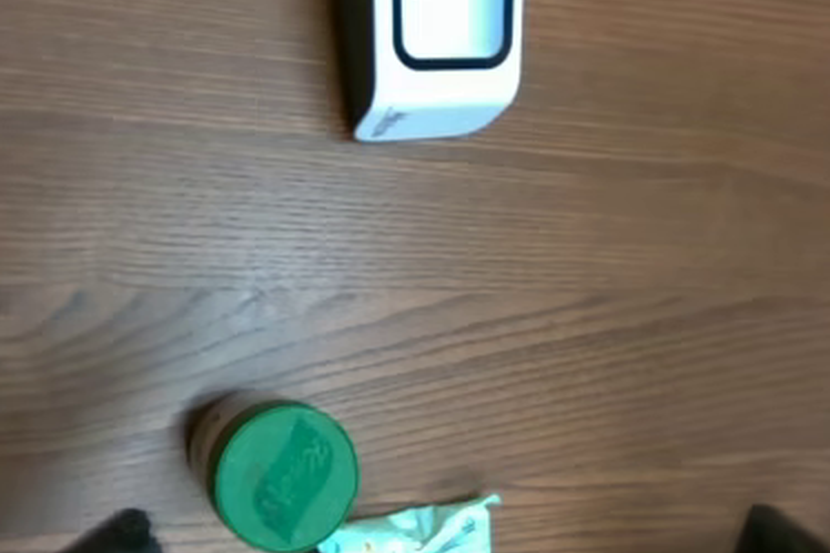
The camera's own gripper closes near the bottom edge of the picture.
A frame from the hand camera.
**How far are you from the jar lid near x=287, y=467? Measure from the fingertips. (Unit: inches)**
About 9.2 inches

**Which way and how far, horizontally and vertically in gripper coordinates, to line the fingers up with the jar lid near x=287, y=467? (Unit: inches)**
Left: 1.9 inches, then down: 5.4 inches

